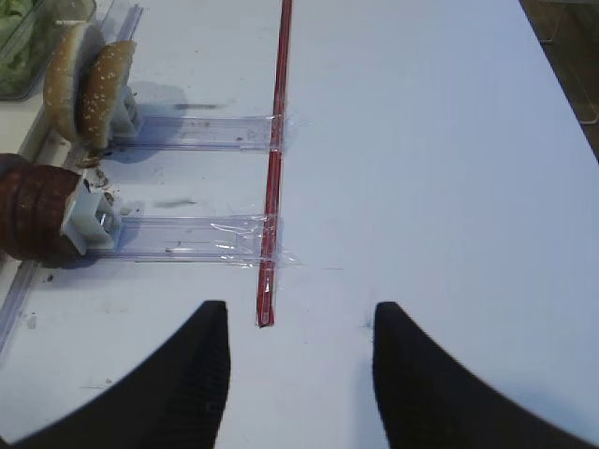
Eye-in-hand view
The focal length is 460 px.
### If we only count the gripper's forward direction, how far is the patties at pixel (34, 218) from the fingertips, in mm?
163 mm

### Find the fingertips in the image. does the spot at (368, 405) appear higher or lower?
lower

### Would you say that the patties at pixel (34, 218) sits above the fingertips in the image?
yes

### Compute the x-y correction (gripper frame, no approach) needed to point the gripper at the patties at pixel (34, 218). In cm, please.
16.3 cm left, 3.4 cm down

